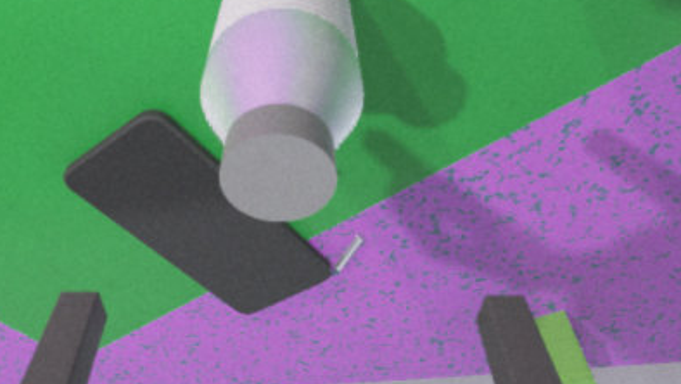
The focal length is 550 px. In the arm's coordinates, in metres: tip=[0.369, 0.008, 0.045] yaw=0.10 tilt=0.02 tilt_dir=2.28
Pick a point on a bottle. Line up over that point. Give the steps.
Bottle: at (282, 76)
Where the gripper would land: (292, 189)
Gap right in the picture ≈ -0.003 m
Gap up in the picture ≈ 0.020 m
Picture right, in the arm's axes = (cos(yaw), sin(yaw)) = (cos(0.10), sin(0.10)) = (0.995, 0.100)
Picture up, in the arm's axes = (-sin(yaw), cos(yaw)) = (-0.100, 0.995)
Move = gap right × picture right + gap up × picture up = -0.003 × (0.995, 0.100) + 0.020 × (-0.100, 0.995) = (-0.005, 0.020) m
New position = tip + move = (0.369, 0.008) + (-0.005, 0.020) = (0.364, 0.028) m
Distance to move = √((-0.005)² + 0.020²) = 0.021 m
Lined up to begin with (within 0.02 m)? 0.021 ≥ 0.02, so no
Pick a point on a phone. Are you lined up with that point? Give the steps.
Phone: at (192, 215)
Where the gripper would land: (292, 189)
Gap right in the picture ≈ -0.057 m
Gap up in the picture ≈ -0.124 m
Picture right, in the arm's axes = (cos(yaw), sin(yaw)) = (cos(0.10), sin(0.10)) = (0.995, 0.100)
Picture up, in the arm's axes = (-sin(yaw), cos(yaw)) = (-0.100, 0.995)
Move = gap right × picture right + gap up × picture up = -0.057 × (0.995, 0.100) + (-0.124) × (-0.100, 0.995) = (-0.044, -0.129) m
New position = tip + move = (0.369, 0.008) + (-0.044, -0.129) = (0.325, -0.121) m
Distance to move = √((-0.044)² + (-0.129)²) = 0.136 m
Lined up (within 0.02 m)? 0.136 ≥ 0.02, so no
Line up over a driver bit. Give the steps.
Driver bit: at (350, 251)
Where the gripper would land: (292, 189)
Gap right in the picture ≈ 0.034 m
Gap up in the picture ≈ -0.158 m
Picture right, in the arm's axes = (cos(yaw), sin(yaw)) = (cos(0.10), sin(0.10)) = (0.995, 0.100)
Picture up, in the arm's axes = (-sin(yaw), cos(yaw)) = (-0.100, 0.995)
Move = gap right × picture right + gap up × picture up = 0.034 × (0.995, 0.100) + (-0.158) × (-0.100, 0.995) = (0.050, -0.154) m
New position = tip + move = (0.369, 0.008) + (0.050, -0.154) = (0.419, -0.146) m
Distance to move = √(0.050² + (-0.154)²) = 0.162 m
Lined up to begin with (within 0.02 m)? 0.162 ≥ 0.02, so no
